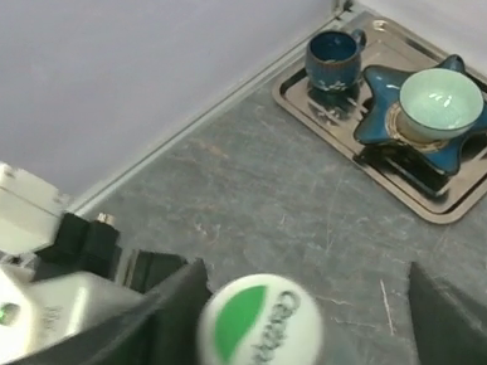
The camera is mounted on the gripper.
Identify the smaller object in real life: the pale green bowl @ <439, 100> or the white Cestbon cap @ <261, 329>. The white Cestbon cap
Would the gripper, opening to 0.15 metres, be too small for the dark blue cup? Nope
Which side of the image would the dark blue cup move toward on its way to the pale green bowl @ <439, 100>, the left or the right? Right
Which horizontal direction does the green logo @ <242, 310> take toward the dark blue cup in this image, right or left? Right
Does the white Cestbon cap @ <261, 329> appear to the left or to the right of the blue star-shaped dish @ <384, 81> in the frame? Left
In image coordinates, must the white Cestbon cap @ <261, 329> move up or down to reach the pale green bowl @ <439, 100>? Up
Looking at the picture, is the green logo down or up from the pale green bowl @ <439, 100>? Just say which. Down
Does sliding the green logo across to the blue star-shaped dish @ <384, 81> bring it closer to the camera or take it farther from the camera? Farther
